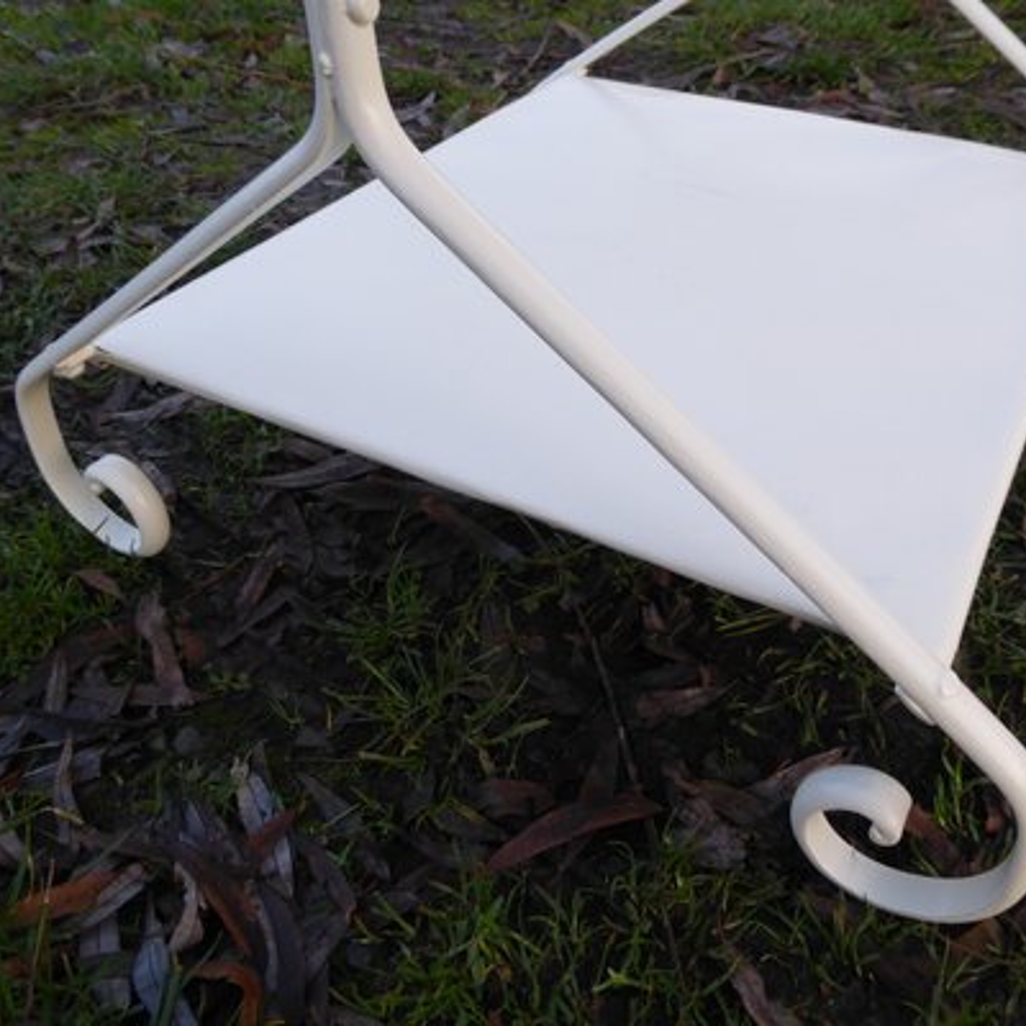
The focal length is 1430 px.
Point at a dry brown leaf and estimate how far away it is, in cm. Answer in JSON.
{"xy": [162, 652], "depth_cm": 80.5}
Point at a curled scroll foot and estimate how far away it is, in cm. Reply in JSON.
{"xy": [888, 832], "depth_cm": 60.5}
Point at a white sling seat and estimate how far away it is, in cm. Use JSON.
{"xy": [709, 301], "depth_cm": 75.0}
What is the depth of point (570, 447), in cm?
67.3
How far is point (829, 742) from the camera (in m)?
0.77
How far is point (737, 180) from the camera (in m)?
0.85
